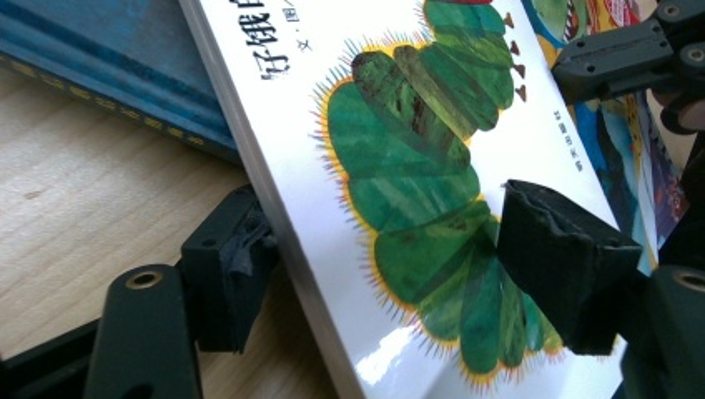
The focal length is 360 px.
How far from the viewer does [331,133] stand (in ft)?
0.247

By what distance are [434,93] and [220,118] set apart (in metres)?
0.054

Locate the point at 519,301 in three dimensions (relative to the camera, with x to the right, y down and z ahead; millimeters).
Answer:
(45, 28, 98)

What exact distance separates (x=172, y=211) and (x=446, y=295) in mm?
80

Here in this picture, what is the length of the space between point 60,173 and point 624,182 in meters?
0.238

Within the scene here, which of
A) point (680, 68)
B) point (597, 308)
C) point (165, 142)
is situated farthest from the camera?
point (680, 68)

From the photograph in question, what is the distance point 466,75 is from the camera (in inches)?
4.57

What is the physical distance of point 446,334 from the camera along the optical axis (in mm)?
93

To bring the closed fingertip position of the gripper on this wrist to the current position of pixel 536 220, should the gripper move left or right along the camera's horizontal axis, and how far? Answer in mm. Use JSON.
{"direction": "right", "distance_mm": 29}

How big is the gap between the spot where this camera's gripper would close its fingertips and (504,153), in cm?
4.4

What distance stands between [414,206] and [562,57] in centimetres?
10.6

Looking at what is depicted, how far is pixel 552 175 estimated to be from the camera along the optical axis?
127 millimetres

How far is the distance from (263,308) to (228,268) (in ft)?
0.160

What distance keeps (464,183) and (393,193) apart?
35 millimetres

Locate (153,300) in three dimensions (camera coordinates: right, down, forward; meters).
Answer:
(-0.034, 0.017, 0.061)

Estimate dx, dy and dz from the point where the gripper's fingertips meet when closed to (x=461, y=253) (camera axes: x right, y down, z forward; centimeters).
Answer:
(2.0, 1.3, -1.1)

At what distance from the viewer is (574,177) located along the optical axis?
0.436 ft

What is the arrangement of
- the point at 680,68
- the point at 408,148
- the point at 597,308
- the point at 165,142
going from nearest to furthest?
the point at 597,308, the point at 408,148, the point at 165,142, the point at 680,68

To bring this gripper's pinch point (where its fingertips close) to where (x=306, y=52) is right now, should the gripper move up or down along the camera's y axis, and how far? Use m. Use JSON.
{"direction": "up", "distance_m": 0.033}

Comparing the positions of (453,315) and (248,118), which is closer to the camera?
(248,118)

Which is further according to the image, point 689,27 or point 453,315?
point 689,27

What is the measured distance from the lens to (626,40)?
0.454ft

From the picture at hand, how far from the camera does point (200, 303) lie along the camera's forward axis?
0.220ft

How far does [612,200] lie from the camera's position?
17.7cm

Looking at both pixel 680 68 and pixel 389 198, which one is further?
pixel 680 68

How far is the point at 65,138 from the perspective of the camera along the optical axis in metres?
0.093

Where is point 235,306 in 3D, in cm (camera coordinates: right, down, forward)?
(-2.2, 2.1, 6.9)
